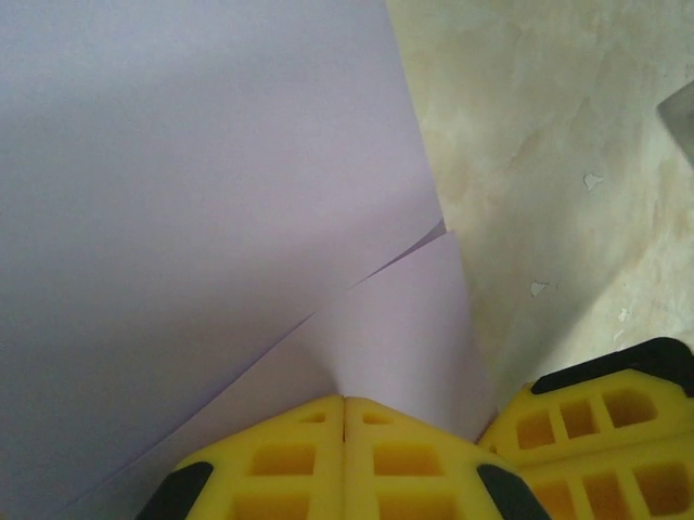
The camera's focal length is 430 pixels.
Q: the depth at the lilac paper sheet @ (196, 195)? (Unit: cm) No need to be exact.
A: The estimated depth of the lilac paper sheet @ (196, 195) from the camera is 7 centimeters.
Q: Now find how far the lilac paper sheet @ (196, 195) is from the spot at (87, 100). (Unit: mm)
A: The spot at (87, 100) and the lilac paper sheet @ (196, 195) are 21 millimeters apart.
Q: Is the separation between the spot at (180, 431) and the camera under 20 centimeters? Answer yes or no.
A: yes
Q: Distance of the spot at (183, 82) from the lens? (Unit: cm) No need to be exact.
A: The spot at (183, 82) is at a depth of 7 centimeters.
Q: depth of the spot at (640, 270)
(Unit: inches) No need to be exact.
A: The distance between the lens and the spot at (640, 270) is 8 inches.
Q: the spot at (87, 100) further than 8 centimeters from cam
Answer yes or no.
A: no
